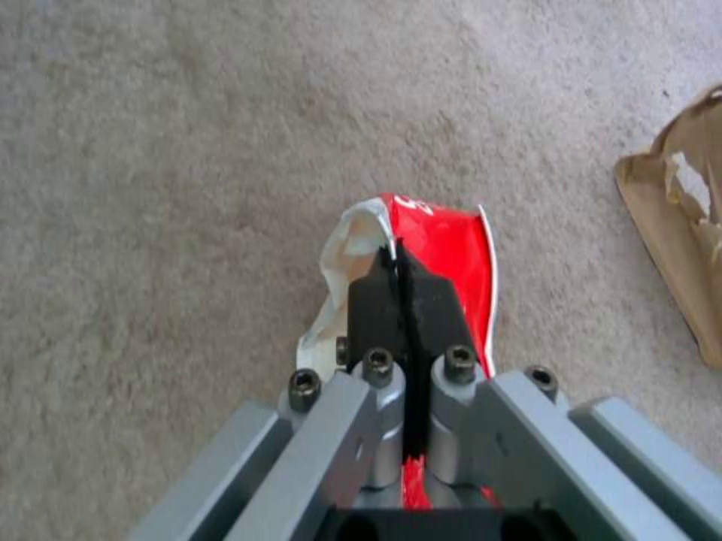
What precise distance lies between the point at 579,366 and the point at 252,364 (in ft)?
0.59

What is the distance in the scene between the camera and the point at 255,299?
0.16 meters

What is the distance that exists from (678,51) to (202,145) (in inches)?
19.78

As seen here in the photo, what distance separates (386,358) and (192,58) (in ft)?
0.53

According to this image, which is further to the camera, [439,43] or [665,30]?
[665,30]

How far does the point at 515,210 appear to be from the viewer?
235mm

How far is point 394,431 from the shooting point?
0.09 metres

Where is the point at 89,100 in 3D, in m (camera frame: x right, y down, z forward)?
(-0.119, -0.056, 0.160)

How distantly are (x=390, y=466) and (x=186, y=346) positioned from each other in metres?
0.09

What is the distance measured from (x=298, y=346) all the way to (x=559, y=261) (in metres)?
0.17

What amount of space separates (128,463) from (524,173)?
24.9cm

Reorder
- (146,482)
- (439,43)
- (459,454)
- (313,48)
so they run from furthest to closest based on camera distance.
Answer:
(439,43)
(313,48)
(146,482)
(459,454)

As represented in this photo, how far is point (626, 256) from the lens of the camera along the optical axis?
259 millimetres

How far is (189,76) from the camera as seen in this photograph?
18.1cm

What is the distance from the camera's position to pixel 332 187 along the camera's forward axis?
190 millimetres

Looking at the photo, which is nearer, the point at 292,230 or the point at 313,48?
the point at 292,230

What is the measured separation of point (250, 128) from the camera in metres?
0.18

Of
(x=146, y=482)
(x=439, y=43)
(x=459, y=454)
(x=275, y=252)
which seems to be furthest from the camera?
(x=439, y=43)

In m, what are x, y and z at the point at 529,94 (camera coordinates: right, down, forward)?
(0.129, -0.102, 0.281)

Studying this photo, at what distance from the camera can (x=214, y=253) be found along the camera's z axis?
0.527 ft

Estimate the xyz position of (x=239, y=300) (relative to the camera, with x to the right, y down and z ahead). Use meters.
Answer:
(-0.052, 0.010, 0.157)

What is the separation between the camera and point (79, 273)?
0.14 metres

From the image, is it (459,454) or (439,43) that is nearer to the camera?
(459,454)
